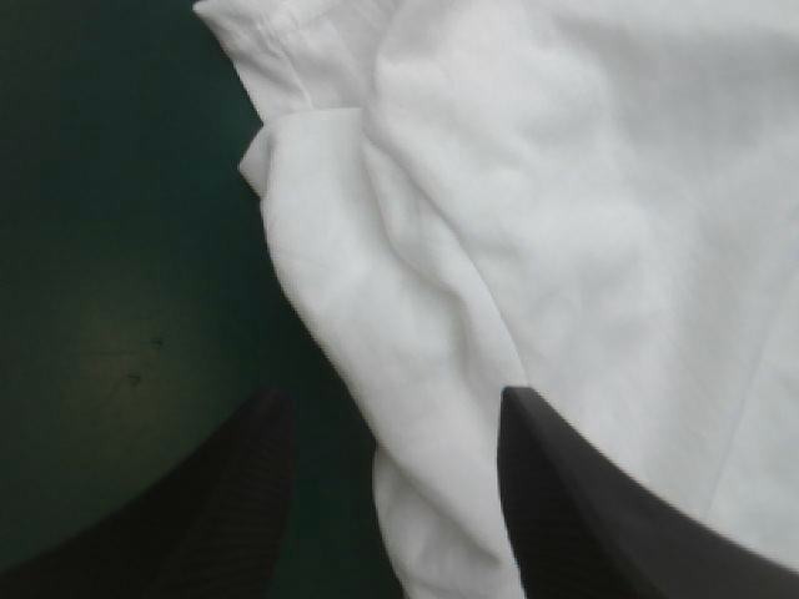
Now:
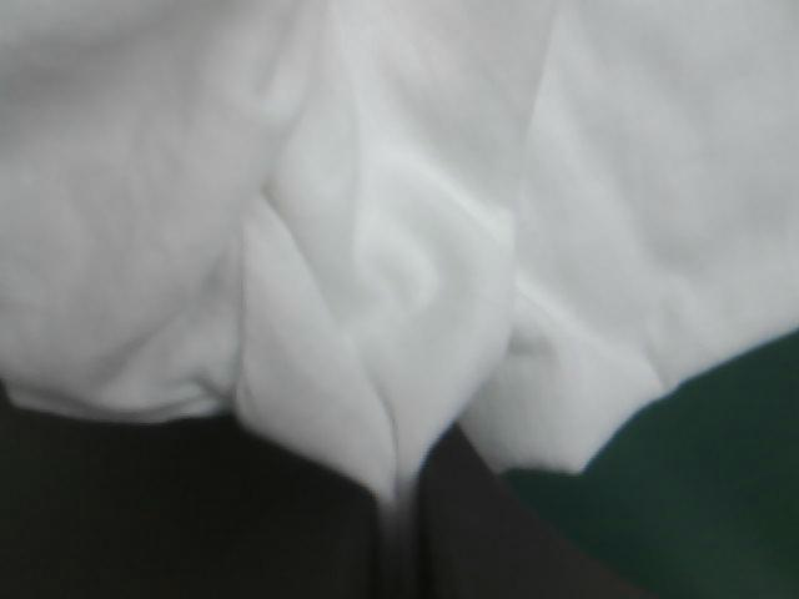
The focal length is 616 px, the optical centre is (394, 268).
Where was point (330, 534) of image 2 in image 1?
on the gripper
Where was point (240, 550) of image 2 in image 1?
on the gripper
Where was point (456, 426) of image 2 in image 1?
on the gripper
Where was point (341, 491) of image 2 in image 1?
on the gripper
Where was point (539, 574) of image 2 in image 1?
on the gripper
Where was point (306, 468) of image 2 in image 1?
on the gripper
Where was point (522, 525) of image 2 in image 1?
on the gripper
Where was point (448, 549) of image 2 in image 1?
on the gripper
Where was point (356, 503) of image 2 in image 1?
on the gripper
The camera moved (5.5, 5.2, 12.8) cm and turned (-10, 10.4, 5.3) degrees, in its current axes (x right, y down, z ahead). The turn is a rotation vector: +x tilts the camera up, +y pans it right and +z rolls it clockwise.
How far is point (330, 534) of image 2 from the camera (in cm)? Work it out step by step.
Match in image 1: it moves with the camera, so can't triangulate
Depth ~ 7.0 cm
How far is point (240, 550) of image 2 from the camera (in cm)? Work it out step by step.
Match in image 1: it moves with the camera, so can't triangulate
Depth ~ 6.7 cm
